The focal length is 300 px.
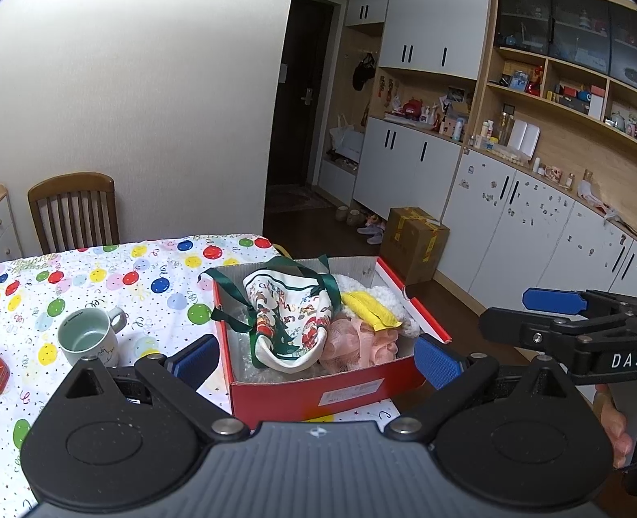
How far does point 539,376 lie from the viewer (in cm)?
7.1

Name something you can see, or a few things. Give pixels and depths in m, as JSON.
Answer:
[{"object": "table", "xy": [117, 286], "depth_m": 0.478}, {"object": "red shoebox", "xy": [320, 393], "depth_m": 0.301}, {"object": "yellow sponge cloth", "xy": [371, 312], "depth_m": 0.359}, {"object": "wooden chair", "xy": [75, 213], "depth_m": 0.967}, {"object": "white Christmas-print tote bag", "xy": [288, 314], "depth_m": 0.388}, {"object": "brown cardboard carton", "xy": [414, 245], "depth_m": 1.782}]

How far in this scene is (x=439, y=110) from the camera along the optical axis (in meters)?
2.054

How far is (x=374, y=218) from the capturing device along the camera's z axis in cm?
255.0

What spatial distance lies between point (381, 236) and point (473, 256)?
834mm

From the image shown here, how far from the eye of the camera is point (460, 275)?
5.957 feet

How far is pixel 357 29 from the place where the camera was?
2287 millimetres

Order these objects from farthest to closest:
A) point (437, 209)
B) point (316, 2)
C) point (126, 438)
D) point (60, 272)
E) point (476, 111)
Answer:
point (316, 2) → point (437, 209) → point (476, 111) → point (60, 272) → point (126, 438)

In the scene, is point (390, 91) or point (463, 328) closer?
point (463, 328)

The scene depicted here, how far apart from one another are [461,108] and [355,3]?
1.464 m

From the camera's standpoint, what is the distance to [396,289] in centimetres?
45.2

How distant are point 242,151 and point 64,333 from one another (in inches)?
44.54

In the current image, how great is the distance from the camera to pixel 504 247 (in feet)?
4.990

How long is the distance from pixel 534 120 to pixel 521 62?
0.396 meters

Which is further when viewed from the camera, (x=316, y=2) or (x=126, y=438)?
(x=316, y=2)

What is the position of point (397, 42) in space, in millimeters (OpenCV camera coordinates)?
(604, -1666, 1852)

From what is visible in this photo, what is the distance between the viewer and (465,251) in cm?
176.3

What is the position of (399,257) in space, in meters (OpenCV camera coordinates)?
(0.523, -0.010, 1.923)
